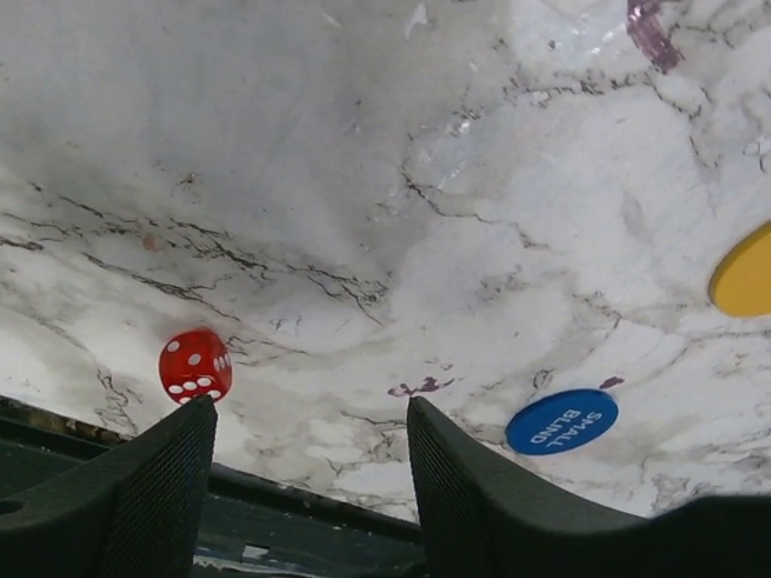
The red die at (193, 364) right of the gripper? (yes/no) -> no
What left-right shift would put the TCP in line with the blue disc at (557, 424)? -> right by 0.105 m
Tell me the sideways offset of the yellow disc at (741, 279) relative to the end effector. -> right by 0.142 m
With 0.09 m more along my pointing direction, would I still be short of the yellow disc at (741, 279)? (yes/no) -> no
